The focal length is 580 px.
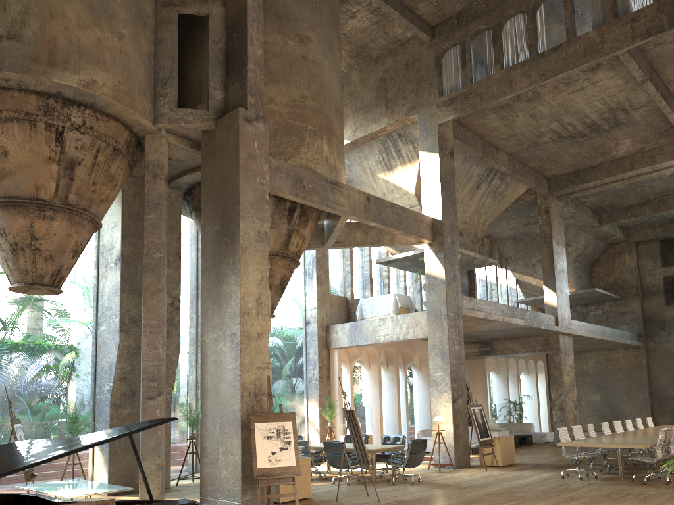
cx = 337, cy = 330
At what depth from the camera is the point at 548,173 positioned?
20.0m

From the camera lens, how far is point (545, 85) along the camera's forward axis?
1434 cm

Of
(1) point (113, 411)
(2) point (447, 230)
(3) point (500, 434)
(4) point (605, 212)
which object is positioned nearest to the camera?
(1) point (113, 411)

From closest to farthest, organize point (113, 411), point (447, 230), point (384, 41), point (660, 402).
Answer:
1. point (113, 411)
2. point (447, 230)
3. point (384, 41)
4. point (660, 402)

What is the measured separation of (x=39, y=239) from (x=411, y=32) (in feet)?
37.5

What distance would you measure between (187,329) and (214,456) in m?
41.4

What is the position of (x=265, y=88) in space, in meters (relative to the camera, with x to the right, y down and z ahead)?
(-1.44, -4.89, 11.66)

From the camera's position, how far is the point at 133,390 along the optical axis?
37.9 ft

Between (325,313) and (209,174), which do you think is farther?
(325,313)

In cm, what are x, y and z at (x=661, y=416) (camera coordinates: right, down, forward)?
(1456, 386, 2598)

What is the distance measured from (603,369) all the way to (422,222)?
56.8 feet

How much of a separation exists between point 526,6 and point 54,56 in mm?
10633

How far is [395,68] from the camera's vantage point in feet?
53.1

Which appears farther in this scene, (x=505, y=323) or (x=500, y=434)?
(x=500, y=434)

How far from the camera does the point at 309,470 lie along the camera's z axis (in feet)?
33.5

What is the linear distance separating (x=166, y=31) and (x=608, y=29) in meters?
9.04

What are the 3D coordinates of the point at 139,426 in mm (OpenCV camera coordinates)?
(-786, 382, 2307)

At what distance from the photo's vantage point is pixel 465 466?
46.9 ft

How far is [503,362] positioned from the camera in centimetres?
2555

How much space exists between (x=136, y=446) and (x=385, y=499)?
5.14 m

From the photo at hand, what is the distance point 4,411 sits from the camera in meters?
39.7

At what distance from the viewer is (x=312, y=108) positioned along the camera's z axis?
39.8 ft

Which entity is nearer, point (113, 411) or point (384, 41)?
point (113, 411)
